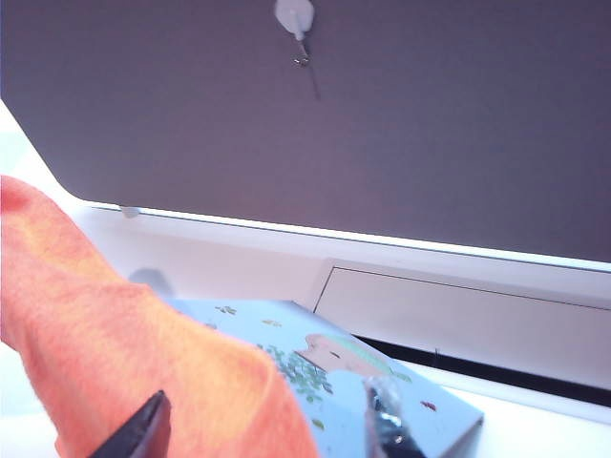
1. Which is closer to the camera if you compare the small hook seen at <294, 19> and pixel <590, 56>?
pixel <590, 56>
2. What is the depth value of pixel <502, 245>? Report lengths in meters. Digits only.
0.420
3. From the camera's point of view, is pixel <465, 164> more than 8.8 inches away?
yes
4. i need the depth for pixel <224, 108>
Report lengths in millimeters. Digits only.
419
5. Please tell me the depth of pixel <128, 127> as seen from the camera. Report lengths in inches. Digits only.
19.0
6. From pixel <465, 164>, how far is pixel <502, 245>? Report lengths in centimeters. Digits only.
10.1
